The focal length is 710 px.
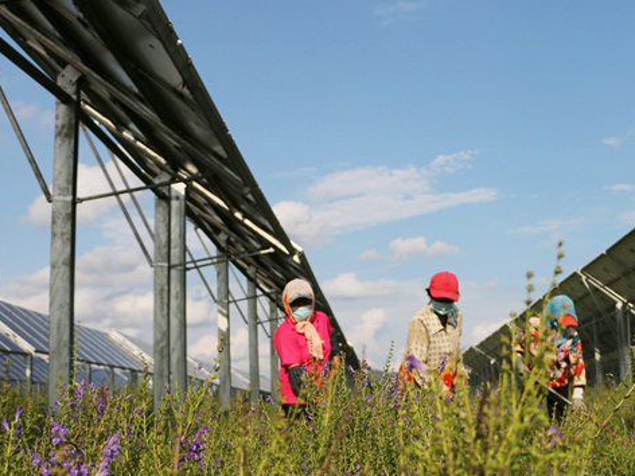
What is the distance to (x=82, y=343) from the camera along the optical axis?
86.1 feet

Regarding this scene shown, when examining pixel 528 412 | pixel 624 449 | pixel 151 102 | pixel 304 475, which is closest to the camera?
pixel 528 412

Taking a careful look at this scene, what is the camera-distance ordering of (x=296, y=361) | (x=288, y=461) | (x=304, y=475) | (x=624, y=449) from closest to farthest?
(x=288, y=461), (x=304, y=475), (x=624, y=449), (x=296, y=361)

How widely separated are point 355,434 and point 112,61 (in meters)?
5.02

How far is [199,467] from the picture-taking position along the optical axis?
119 inches

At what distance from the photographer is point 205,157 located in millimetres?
8450

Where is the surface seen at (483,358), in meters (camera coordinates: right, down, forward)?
(10.76, 7.82, 45.09)

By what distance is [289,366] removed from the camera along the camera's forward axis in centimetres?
552

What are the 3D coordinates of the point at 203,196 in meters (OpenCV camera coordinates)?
(-1.84, -0.66, 12.09)

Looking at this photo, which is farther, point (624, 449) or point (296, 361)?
point (296, 361)

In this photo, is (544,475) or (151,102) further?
(151,102)

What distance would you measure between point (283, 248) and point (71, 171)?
5215mm

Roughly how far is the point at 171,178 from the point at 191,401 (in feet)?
28.4

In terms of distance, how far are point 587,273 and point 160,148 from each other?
18.2 metres

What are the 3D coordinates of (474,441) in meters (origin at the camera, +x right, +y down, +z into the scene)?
(0.27, 0.36, 1.21)

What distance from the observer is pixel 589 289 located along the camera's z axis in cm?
2412

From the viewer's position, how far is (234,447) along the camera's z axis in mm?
2899

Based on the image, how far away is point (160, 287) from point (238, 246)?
6.72m

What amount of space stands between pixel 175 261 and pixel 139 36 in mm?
5179

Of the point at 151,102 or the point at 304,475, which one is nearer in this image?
the point at 304,475

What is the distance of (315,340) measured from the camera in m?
5.63

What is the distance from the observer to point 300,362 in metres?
5.40

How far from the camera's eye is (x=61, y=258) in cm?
672
